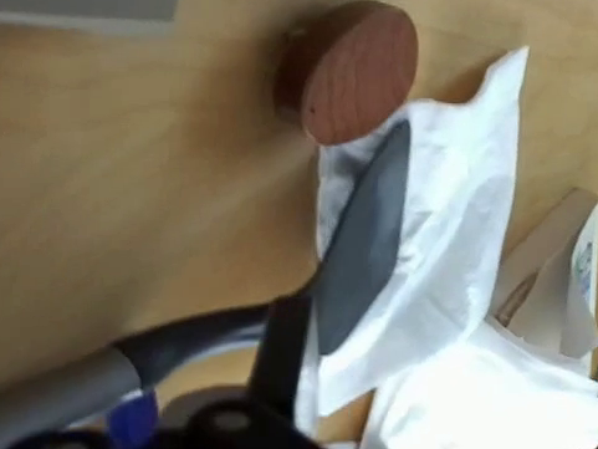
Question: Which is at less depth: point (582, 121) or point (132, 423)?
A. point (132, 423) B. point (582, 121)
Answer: A

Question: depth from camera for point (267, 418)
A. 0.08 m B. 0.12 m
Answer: B

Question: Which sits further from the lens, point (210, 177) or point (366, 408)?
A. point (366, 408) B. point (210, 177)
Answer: A

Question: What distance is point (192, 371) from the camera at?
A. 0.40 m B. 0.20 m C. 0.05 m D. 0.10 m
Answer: A

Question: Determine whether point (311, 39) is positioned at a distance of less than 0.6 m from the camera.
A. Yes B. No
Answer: A

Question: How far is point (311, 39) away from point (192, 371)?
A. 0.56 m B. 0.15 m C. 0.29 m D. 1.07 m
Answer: B

